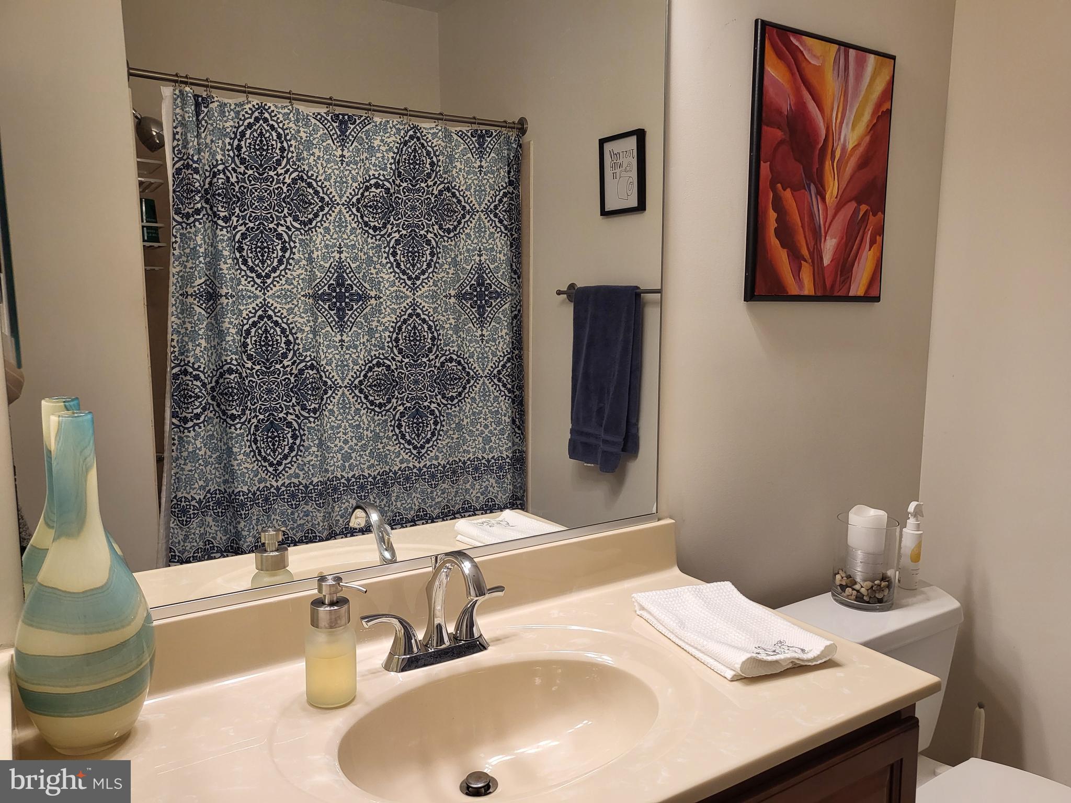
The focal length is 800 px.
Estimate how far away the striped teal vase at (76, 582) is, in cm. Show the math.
Opposite edges: (91, 413), (46, 741)
True span: about 38.0 cm
Span in the image = sqrt((91 - 46)^2 + (741 - 413)^2) = 331 px
Distance from the camera = focal length * true span / span in the image = 800 * 38.0 / 331 = 91.8 cm
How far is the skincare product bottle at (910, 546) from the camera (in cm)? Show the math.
Opposite edges: (915, 501), (908, 590)
True span: about 19.9 cm
Span in the image = sqrt((915 - 908)^2 + (590 - 501)^2) = 89 px
Distance from the camera = focal length * true span / span in the image = 800 * 19.9 / 89 = 178.9 cm
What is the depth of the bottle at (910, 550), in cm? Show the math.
Opposite edges: (915, 500), (908, 590)
True span: about 20.0 cm
Span in the image = sqrt((915 - 908)^2 + (590 - 500)^2) = 90 px
Distance from the camera = focal length * true span / span in the image = 800 * 20.0 / 90 = 177.8 cm
